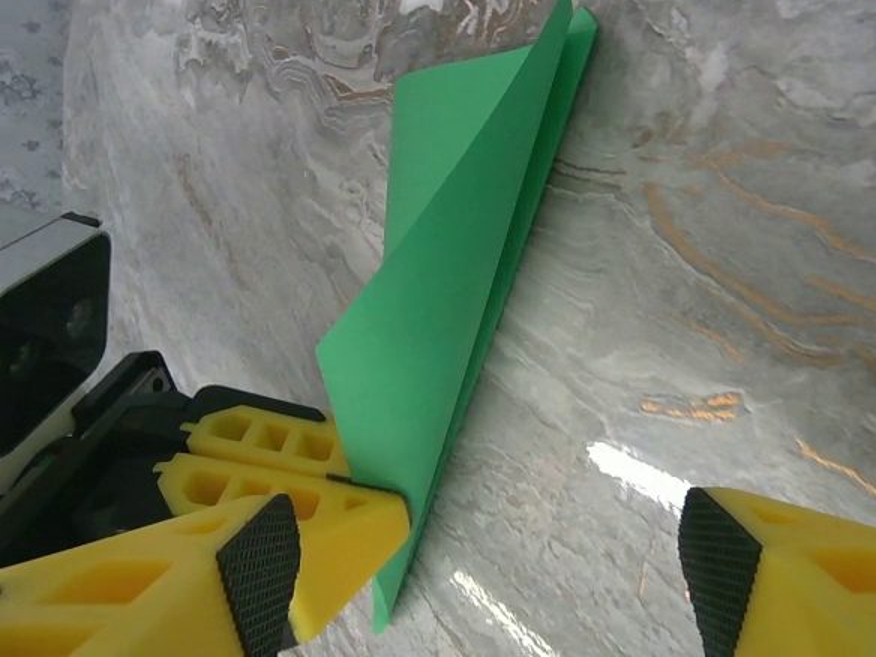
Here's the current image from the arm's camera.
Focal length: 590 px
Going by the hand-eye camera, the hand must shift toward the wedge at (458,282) up.
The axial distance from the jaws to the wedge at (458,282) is 6 cm.
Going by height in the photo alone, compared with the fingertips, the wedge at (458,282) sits higher.
